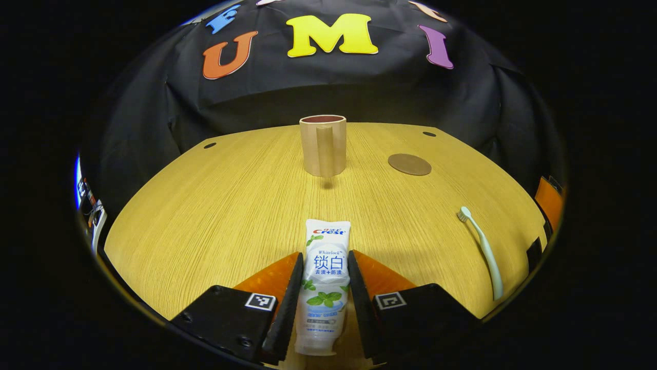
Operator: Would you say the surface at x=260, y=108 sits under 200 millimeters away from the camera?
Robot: No
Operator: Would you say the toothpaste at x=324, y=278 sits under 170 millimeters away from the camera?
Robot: Yes
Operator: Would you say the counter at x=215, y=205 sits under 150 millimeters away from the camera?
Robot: No
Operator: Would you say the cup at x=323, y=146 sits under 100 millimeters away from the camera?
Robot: No
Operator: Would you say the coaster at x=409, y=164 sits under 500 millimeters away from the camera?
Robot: Yes
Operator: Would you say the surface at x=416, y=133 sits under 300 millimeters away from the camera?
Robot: No
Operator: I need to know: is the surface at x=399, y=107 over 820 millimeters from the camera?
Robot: No
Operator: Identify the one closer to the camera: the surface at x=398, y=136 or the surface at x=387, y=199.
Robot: The surface at x=387, y=199
